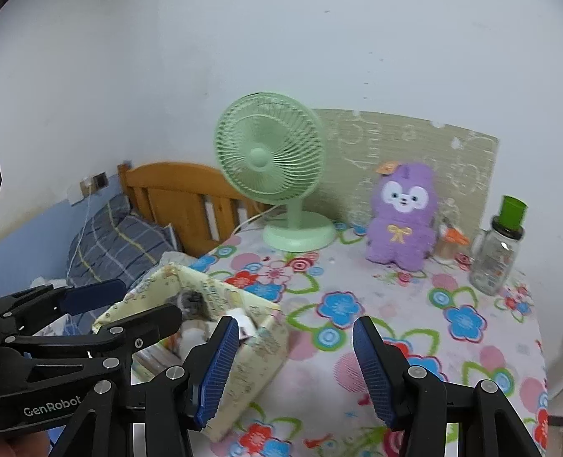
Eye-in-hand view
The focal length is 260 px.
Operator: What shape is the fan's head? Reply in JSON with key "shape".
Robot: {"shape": "round"}
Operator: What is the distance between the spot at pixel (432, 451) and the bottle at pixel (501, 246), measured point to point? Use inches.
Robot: 17.8
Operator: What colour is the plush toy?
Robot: Mostly purple
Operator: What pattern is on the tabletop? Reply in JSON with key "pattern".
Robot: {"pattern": "floral"}
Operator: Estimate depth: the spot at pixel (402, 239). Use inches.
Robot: 17.4
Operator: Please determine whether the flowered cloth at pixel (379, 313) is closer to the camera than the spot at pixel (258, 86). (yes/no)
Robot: yes
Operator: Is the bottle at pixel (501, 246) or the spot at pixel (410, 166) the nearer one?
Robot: bottle at pixel (501, 246)
